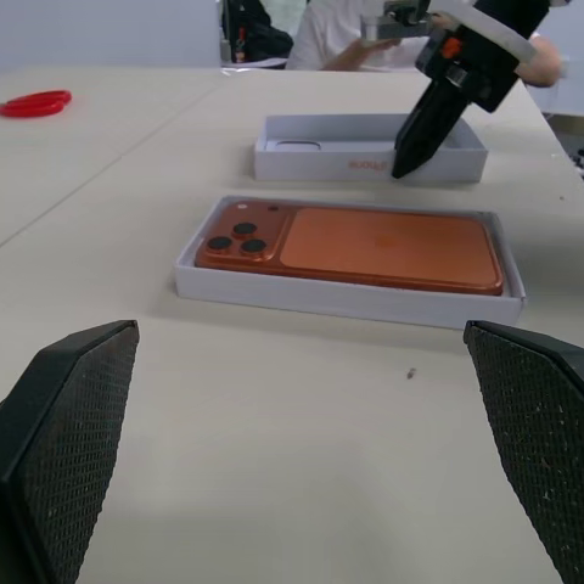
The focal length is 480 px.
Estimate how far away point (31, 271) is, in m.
0.285
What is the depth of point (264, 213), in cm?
28.7
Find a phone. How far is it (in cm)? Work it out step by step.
Location: (430, 252)
Edges: (209, 231), (497, 258)
Span in the image = √((497 − 209)² + (258 − 231)²) = 289 px
Actual span ≈ 15.3 cm
Depth = focal length × actual span ÷ span in the image = 480 × 15.3 ÷ 289 = 25.4 cm
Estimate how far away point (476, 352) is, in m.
0.098
